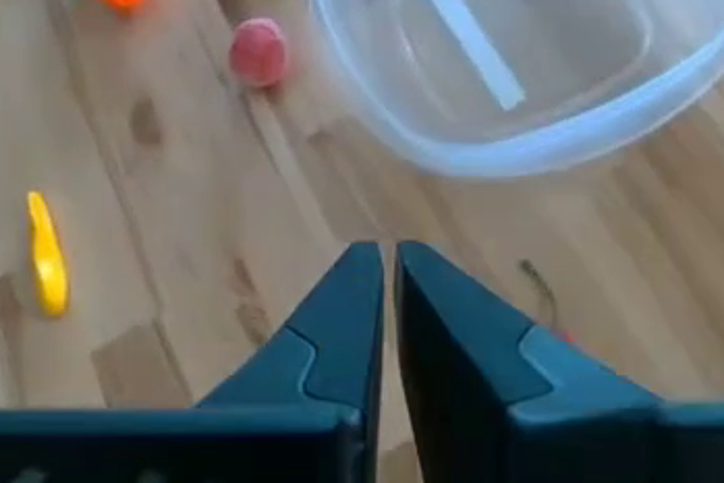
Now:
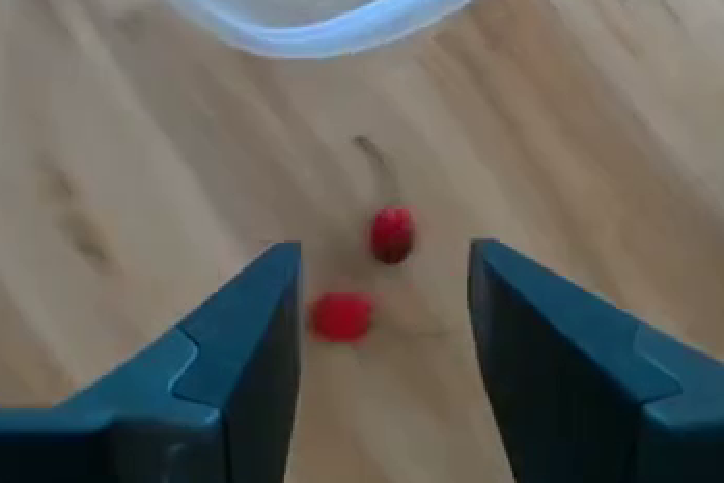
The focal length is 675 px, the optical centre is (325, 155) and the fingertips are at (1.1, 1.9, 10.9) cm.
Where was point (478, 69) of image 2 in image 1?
[651, 205]
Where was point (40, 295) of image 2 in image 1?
[207, 375]
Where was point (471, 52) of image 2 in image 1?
[645, 189]
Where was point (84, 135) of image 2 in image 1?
[267, 234]
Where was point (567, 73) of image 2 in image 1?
out of view
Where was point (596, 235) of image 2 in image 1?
out of view
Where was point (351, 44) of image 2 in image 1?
[522, 167]
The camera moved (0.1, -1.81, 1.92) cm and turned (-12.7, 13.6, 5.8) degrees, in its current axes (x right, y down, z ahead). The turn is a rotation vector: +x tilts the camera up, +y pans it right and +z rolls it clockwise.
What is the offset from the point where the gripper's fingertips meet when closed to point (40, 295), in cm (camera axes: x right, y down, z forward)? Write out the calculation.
In image 1: (207, 375)
Lens distortion: small
With the camera's turn undone = (207, 375) rotated by (12.7, -13.6, -5.8) degrees = (58, 246)
Parallax in y = 246 - 295 = -49 px
Pixels from centre = 246 - 155 = 91 px
Depth = (focal length · move down - pixels from centre · move ahead) / parallax = (675 · (-1.81) - 91 · 1.92) / (-49) = (-1221.75 - 174.72) / (-49) = -1396.47 / (-49) = 28.5 cm
Right of the camera = (x - centre x) · depth / focal length = (40 - 325) · 28.5 / 675 = -12.0 cm
Down from the camera = (y - centre y) · depth / focal length = (295 - 155) · 28.5 / 675 = 5.9 cm
Offset = (right, down, depth) - fingertips = (-12.0, 5.9, 28.5) - (1.1, 1.9, 10.9) = (-13.1, 4.0, 17.6) cm
If I closed now, would that point be between the fingertips? no
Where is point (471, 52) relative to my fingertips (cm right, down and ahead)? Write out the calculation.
In image 1: (645, 189)
Lens distortion: small
With the camera's turn undone = (645, 189) rotated by (12.7, -13.6, -5.8) degrees = (463, 18)
Parallax in y = 18 - 52 = -34 px
Pixels from centre = 18 - 155 = -137 px
Depth = (focal length · move down - pixels from centre · move ahead) / parallax = (675 · (-1.81) - (-137) · 1.92) / (-34) = (-1221.75 - (-263.04)) / (-34) = -958.71 / (-34) = 28.2 cm
Right of the camera = (x - centre x) · depth / focal length = (471 - 325) · 28.2 / 675 = 6.1 cm
Down from the camera = (y - centre y) · depth / focal length = (52 - 155) · 28.2 / 675 = -4.3 cm
Offset = (right, down, depth) - fingertips = (6.1, -4.3, 28.2) - (1.1, 1.9, 10.9) = (5.0, -6.2, 17.3) cm
If I closed now, would that point be between the fingertips? no
